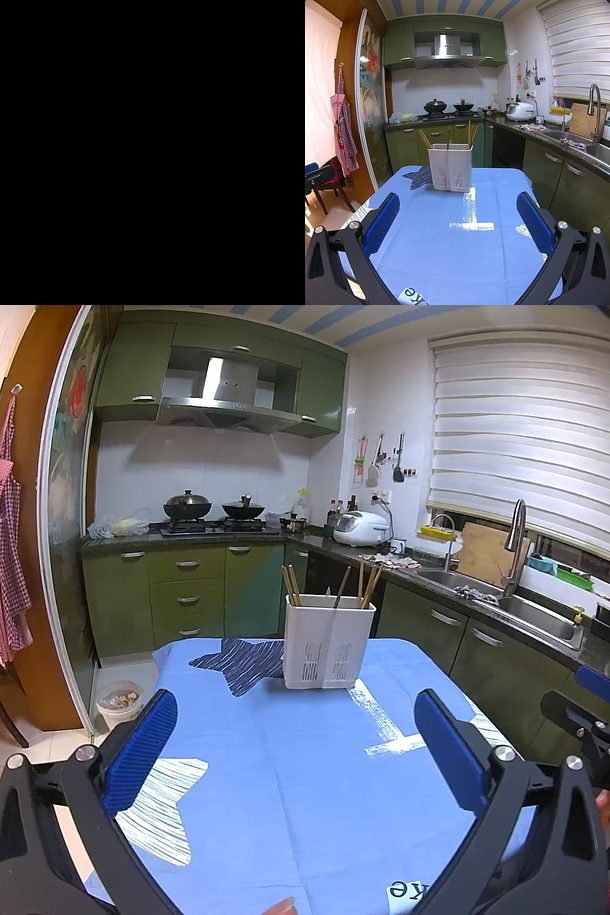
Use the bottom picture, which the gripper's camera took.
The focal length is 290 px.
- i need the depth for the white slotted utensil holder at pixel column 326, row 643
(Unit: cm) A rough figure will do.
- About 47 cm.
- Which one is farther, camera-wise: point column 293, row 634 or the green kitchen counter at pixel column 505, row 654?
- The green kitchen counter at pixel column 505, row 654.
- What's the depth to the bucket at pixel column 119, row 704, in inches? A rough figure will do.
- About 43 in.
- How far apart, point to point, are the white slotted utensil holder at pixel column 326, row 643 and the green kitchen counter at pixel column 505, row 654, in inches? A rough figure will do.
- About 26 in.
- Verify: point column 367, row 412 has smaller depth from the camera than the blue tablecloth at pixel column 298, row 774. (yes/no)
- No.
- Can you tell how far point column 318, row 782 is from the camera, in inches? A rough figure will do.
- About 13 in.
